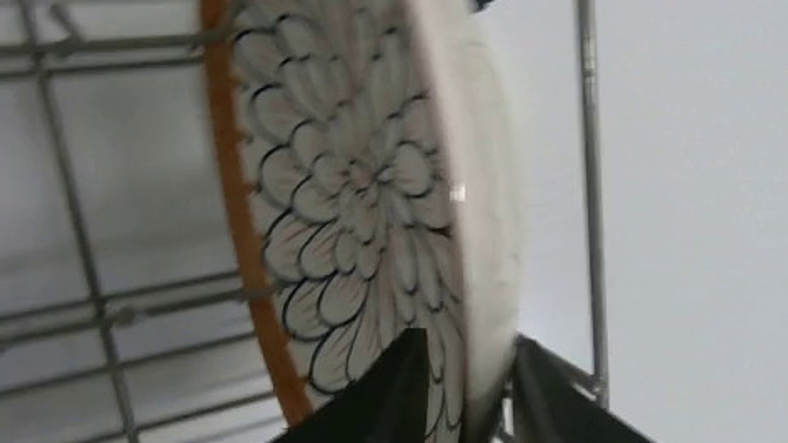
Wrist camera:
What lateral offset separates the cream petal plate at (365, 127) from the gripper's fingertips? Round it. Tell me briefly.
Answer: Estimate: 3 centimeters to the left.
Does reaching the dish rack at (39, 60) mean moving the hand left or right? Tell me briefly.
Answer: Confirmed: left.
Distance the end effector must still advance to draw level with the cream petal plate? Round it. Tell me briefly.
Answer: 7 centimeters more.
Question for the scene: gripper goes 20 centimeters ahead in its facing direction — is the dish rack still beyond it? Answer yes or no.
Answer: no
